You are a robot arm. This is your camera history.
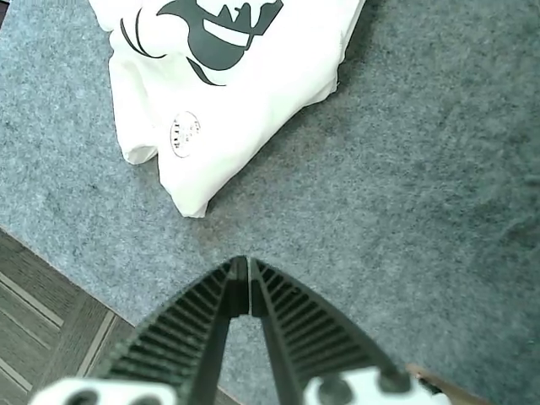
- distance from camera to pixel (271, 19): 203 mm.
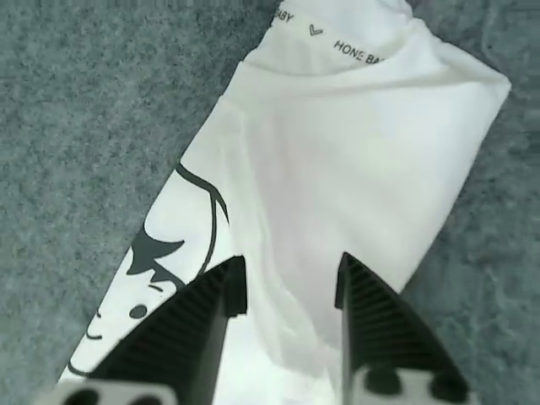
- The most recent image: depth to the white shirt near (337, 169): 169 mm.
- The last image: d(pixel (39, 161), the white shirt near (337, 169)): 163 mm.
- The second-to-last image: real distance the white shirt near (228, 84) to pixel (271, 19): 40 mm.
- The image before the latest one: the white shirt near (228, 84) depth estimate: 208 mm.
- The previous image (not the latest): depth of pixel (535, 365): 198 mm.
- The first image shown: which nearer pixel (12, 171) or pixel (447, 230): Pixel (447, 230).
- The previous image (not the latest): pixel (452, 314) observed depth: 206 mm.
